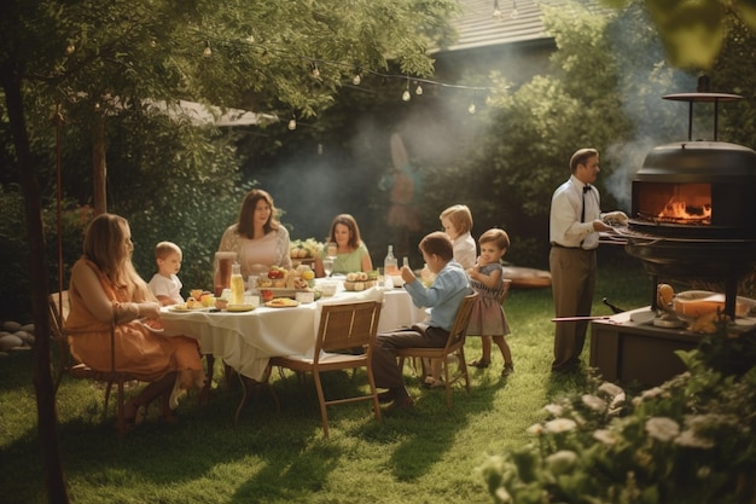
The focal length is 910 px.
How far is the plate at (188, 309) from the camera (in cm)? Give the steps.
Opposite edges: (163, 308), (209, 310)
Real span ~ 33.8 cm
Span in the image = sqrt((209 - 163)**2 + (310 - 308)**2) = 46 px
Depth = focal length * real span / span in the image = 910 * 33.8 / 46 = 668.7 cm
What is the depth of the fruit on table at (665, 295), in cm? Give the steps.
Opposite edges: (665, 283), (665, 307)
Real span ~ 17.4 cm
Span in the image = 307 - 283 = 24 px
Depth = focal length * real span / span in the image = 910 * 17.4 / 24 = 659.7 cm
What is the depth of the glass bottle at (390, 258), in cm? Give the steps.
Opposite edges: (391, 244), (391, 275)
Real span ~ 27.3 cm
Span in the image = 275 - 244 = 31 px
Depth = focal length * real span / span in the image = 910 * 27.3 / 31 = 801.4 cm
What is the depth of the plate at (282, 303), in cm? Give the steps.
Opposite edges: (265, 303), (299, 302)
Real span ~ 25.6 cm
Span in the image = sqrt((299 - 265)**2 + (303 - 302)**2) = 34 px
Depth = focal length * real span / span in the image = 910 * 25.6 / 34 = 685.2 cm
